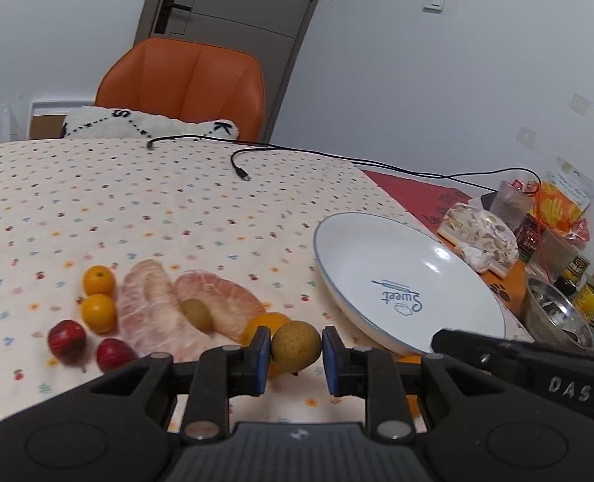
### What's the 3D distance pixel <525, 306> to pixel <171, 291> in metres? No need to be exact.
Roughly 0.41m

### whether pixel <109, 387> is farther from the viewer than pixel <94, 225>
Nope

### I'd like the distance from the camera to pixel <501, 64>. (in metres) No need to be exact.
Roughly 0.76m

### What's the depth of pixel <100, 160> in this frame in metres? No need to be exact.
Roughly 0.37m

### What's the depth of pixel <171, 291> in this frame in metres? No need to be exact.
Roughly 0.19m

